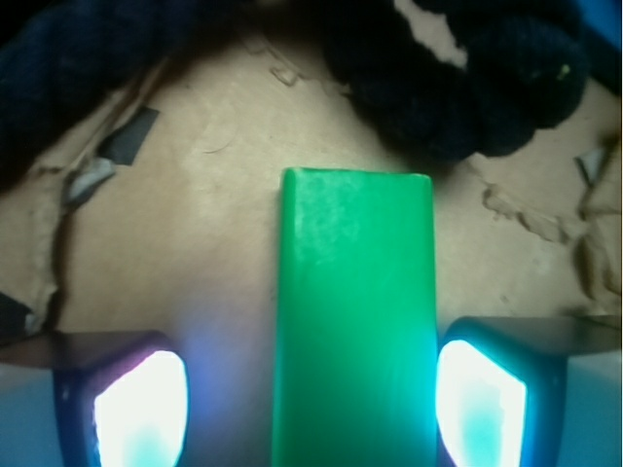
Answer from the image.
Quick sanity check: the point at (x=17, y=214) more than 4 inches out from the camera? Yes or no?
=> no
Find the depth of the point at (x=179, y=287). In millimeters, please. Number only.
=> 65
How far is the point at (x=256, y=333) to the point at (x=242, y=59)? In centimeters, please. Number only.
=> 6.2
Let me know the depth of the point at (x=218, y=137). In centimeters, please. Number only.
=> 7.0
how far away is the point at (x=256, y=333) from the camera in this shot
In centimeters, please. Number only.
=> 6.5
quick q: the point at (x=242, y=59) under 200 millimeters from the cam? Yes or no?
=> yes
